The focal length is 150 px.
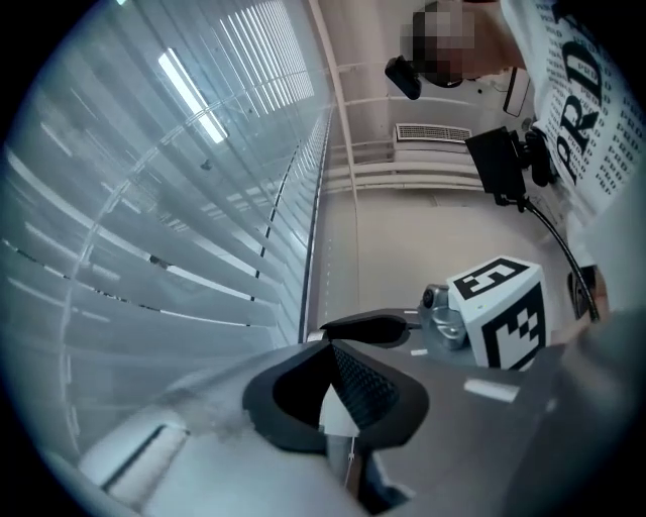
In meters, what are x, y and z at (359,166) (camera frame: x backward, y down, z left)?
(-1.339, -0.900, -0.361)

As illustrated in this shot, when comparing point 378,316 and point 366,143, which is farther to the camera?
point 366,143

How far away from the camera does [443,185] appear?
139.5 cm

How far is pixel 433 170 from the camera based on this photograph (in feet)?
4.206

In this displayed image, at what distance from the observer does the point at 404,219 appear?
156.4 centimetres

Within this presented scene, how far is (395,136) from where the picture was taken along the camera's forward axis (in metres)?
1.159

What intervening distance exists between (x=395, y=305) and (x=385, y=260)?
434 mm

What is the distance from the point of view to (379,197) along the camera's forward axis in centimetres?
177.4

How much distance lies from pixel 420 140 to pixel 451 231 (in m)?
1.025

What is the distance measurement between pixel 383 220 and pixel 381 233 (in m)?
0.186

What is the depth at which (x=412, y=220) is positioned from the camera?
1.545 meters

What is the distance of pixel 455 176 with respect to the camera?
4.301ft

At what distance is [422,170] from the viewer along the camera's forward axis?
1.307 meters

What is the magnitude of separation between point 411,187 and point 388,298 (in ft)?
4.026

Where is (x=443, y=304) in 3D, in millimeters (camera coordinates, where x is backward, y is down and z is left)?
(-102, 38, -98)

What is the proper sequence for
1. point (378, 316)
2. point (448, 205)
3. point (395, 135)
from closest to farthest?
point (378, 316), point (395, 135), point (448, 205)

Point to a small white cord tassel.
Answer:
[350, 456]
